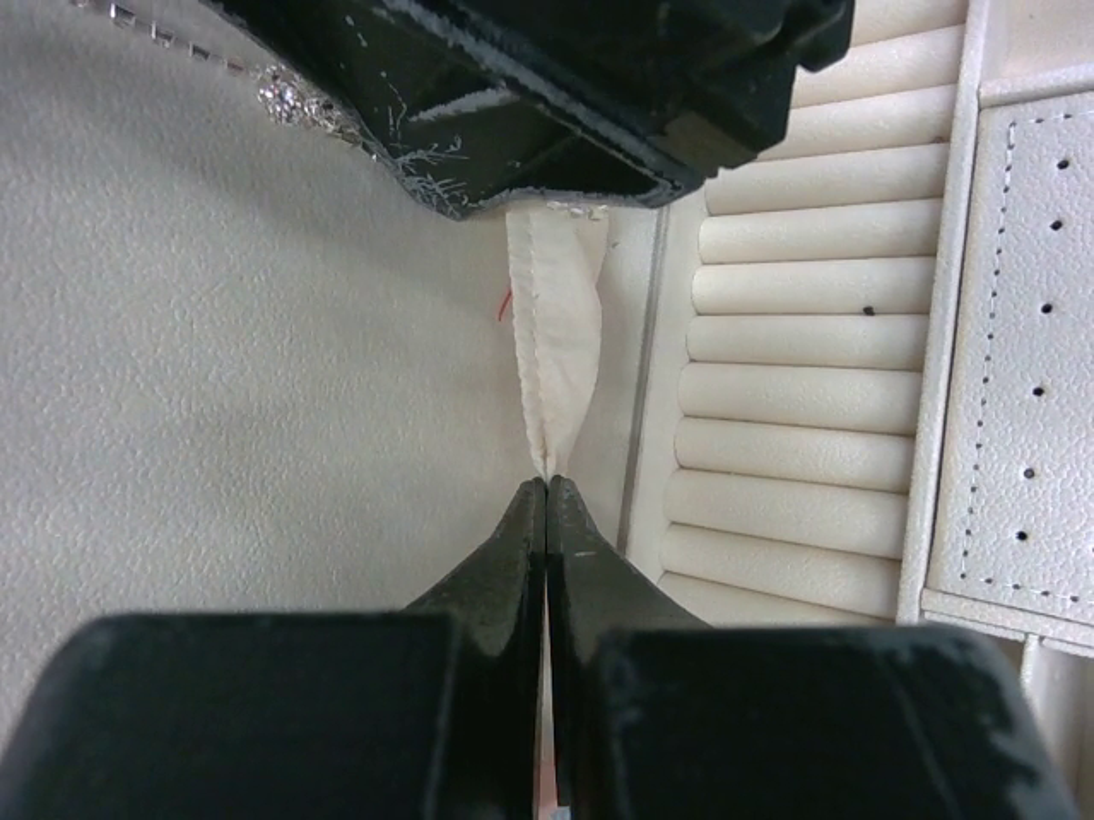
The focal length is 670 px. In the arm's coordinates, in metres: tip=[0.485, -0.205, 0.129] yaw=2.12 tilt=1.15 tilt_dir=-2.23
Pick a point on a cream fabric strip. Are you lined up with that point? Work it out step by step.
Cream fabric strip: at (556, 333)
Where the gripper would land if lowered straight down: (620, 497)
Offset right in the picture: about 0.000 m
Offset up in the picture: about 0.037 m
Picture right, in the arm's axes = (cos(yaw), sin(yaw)) = (cos(2.12), sin(2.12)) = (-0.522, 0.853)
Picture up, in the arm's axes = (-sin(yaw), cos(yaw)) = (-0.853, -0.522)
Move = offset right * picture right + offset up * picture up = 0.000 * (-0.522, 0.853) + 0.037 * (-0.853, -0.522) = (-0.032, -0.019) m
Goal = tip + move = (0.485, -0.205) + (-0.032, -0.019) = (0.453, -0.224) m
Length of the move = sqrt((-0.032)^2 + (-0.019)^2) = 0.037 m
Lined up (within 0.02 m)? 0.037 >= 0.02, so no
